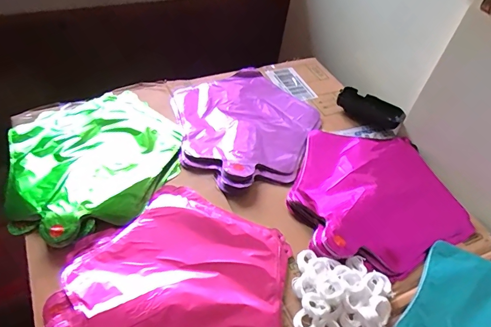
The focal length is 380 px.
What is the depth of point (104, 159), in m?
0.512
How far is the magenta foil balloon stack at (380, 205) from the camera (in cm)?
53.2
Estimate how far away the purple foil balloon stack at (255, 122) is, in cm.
60.4
